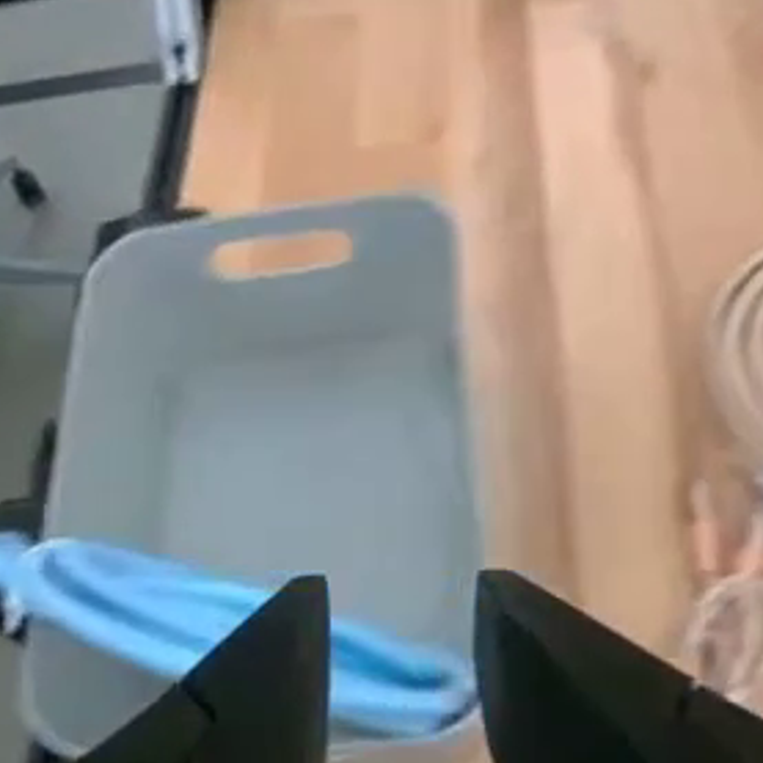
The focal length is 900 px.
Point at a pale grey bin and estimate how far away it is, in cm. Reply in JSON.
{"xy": [263, 436], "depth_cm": 37.9}
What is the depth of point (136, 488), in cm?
35.5
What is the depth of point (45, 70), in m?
1.960
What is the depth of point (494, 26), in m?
0.480
